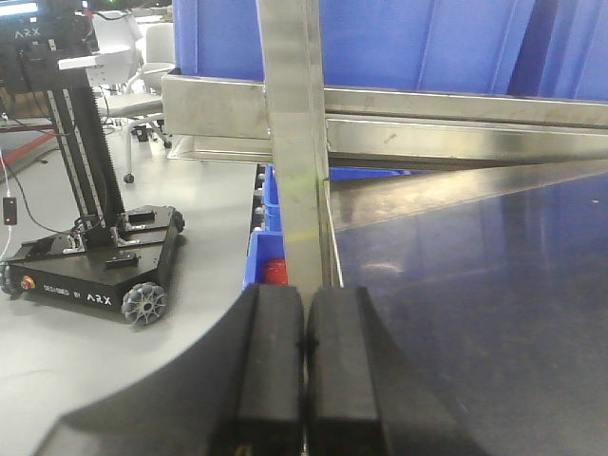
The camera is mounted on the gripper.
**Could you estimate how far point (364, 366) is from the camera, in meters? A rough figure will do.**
Approximately 0.08 meters.

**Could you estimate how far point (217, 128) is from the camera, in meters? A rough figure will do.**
Approximately 0.58 meters.

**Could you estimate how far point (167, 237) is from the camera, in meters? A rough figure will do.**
Approximately 1.70 meters.

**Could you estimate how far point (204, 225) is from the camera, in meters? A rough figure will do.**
Approximately 2.00 meters.

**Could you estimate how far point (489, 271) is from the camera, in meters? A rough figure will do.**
Approximately 0.37 meters.

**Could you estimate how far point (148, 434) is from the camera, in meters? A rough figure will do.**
Approximately 0.06 meters.

